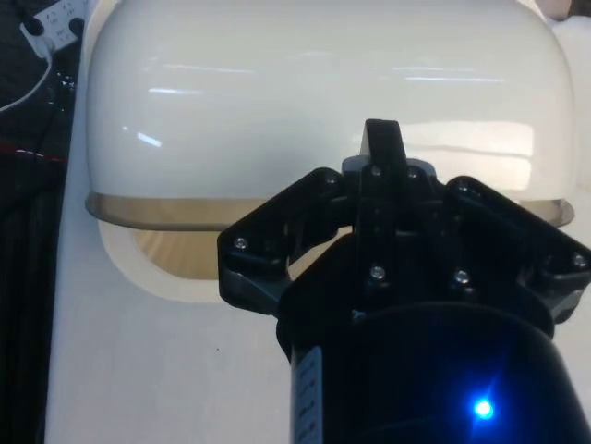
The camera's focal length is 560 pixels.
the surface at 14,117 depth from viewpoint:
130.1 cm.
distance the surface at 84,338 to the surface at 529,120:
51.9 cm.
depth to the dome at 324,83:
31.5 cm.
which nearer the surface at 235,60 or the surface at 157,377:
The surface at 235,60.
relative depth the surface at 84,338 wrt the surface at 529,120:
30.4 cm.
the surface at 235,60 / the dome at 324,83 distance:
5.1 cm.
